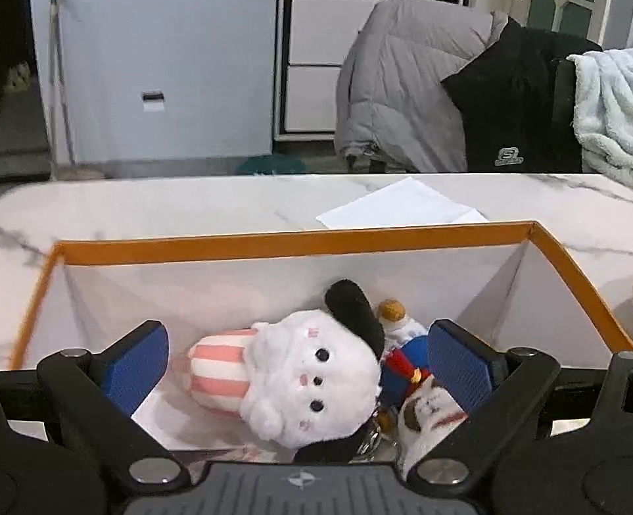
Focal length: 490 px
Of the spot at (290, 310) and the spot at (560, 52), which is a longer way from the camera? The spot at (560, 52).
Determine the distance from the spot at (93, 335) to the spot at (290, 310). Report lengths in centimetres. About 12.7 centimeters.
Quick one: depth of the spot at (93, 335), in centimetres? About 28.6 centimeters.
Is the separation between the spot at (457, 343) and the camera under 20 centimeters? Yes.
Give the range difference of the spot at (315, 204) relative to the spot at (614, 307). Report lengths in centimetres. About 10.0 centimeters.
What's the distance from my viewpoint to the spot at (365, 34), in centimetres? About 91.8 centimeters.
